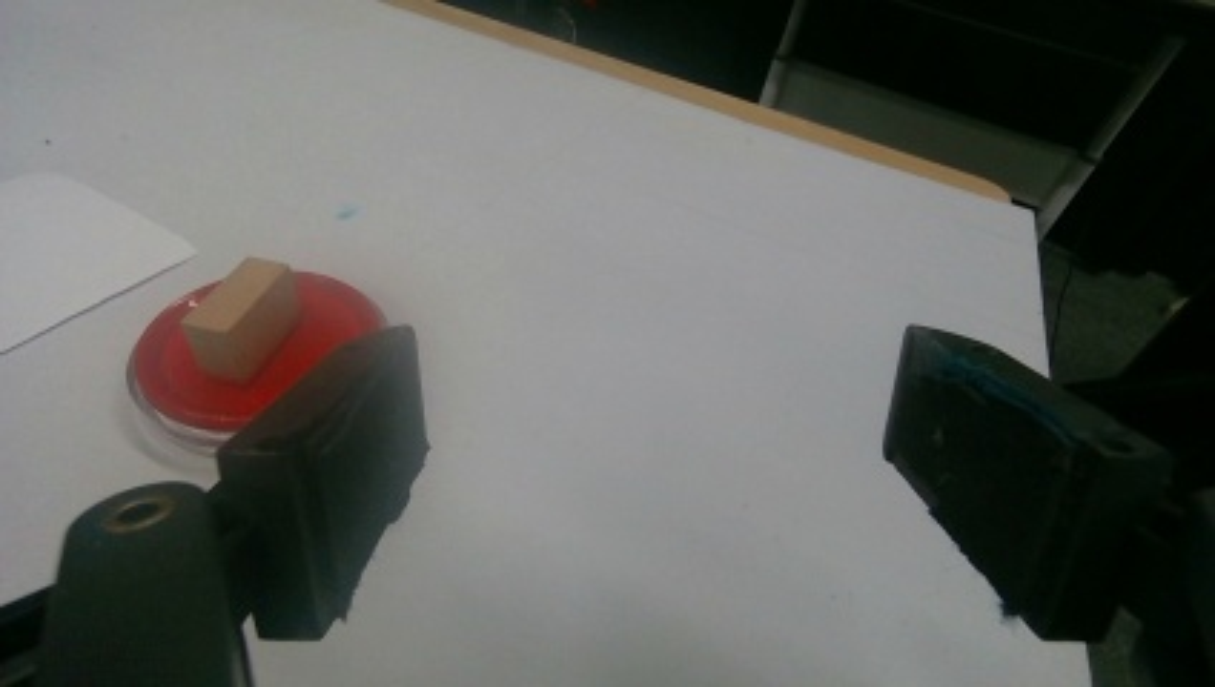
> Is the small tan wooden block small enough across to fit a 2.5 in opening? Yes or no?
Yes
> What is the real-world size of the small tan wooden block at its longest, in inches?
About 1.5 in, I think.
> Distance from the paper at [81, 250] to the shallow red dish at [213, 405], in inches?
Roughly 4.9 in in a straight line.
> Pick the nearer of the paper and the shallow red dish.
That's the shallow red dish.
